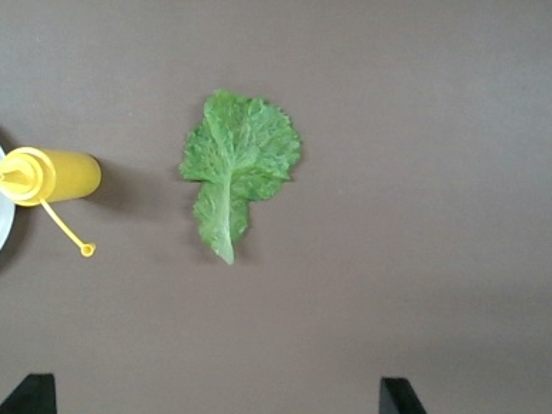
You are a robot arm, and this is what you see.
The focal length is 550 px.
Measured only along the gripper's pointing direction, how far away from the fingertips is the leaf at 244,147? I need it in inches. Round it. Approx. 16 in
